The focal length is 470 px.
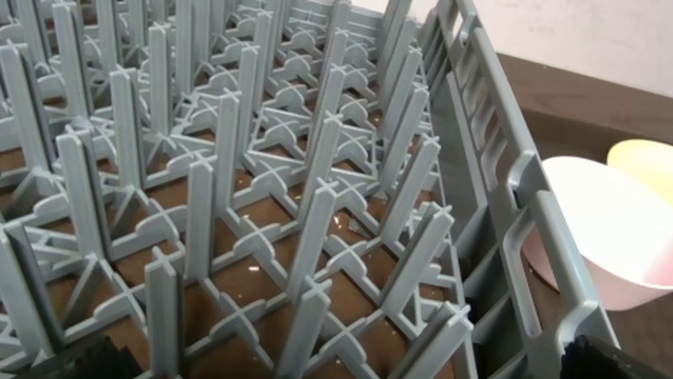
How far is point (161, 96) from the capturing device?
290 millimetres

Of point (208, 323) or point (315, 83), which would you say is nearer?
point (208, 323)

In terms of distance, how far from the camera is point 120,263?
0.239m

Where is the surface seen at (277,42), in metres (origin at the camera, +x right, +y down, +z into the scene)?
(-0.053, -0.133, 0.421)

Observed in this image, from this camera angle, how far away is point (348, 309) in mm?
251

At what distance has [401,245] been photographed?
0.287 metres

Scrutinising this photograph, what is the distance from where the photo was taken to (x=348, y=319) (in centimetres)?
24.6

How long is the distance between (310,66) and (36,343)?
0.313 meters

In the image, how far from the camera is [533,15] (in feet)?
1.841

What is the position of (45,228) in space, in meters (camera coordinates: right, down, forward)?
(-0.150, 0.020, 0.238)

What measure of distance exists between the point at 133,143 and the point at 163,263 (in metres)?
0.118

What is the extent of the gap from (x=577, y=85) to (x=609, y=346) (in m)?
0.571

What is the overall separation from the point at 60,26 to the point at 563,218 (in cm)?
28.2

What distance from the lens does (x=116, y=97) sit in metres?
0.223

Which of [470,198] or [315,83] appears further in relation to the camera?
[315,83]

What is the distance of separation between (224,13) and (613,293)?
0.382m

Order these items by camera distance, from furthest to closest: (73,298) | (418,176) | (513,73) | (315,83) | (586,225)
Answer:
1. (513,73)
2. (315,83)
3. (586,225)
4. (418,176)
5. (73,298)

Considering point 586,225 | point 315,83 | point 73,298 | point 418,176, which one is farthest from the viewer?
point 315,83

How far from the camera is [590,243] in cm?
34.8

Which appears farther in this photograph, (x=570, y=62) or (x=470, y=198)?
(x=570, y=62)

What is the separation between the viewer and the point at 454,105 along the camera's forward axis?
35.8cm

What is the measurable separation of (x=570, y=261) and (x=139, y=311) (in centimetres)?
19.0

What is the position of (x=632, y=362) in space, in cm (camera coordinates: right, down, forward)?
(5.1, 3.0, 7.8)
